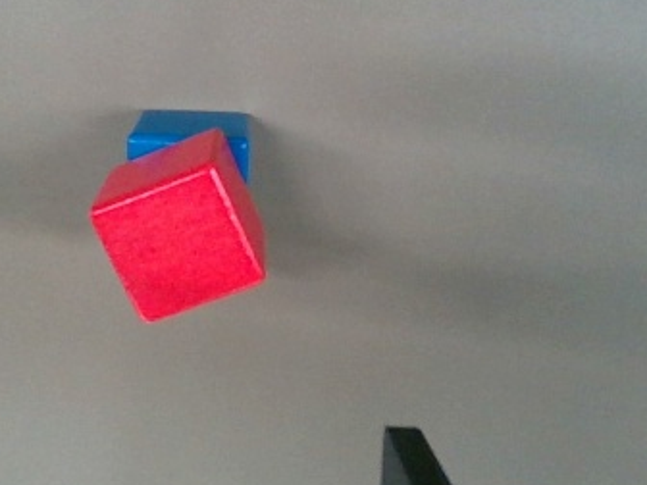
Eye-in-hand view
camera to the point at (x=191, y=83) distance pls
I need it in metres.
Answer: approximately 0.332 metres
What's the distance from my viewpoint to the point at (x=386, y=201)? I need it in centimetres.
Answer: approximately 36.1 centimetres
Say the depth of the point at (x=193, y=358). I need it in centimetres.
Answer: approximately 38.8 centimetres
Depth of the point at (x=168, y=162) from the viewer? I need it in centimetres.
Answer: approximately 27.4 centimetres
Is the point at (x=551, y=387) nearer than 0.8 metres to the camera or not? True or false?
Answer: true
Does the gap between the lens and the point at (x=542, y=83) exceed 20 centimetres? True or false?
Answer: true
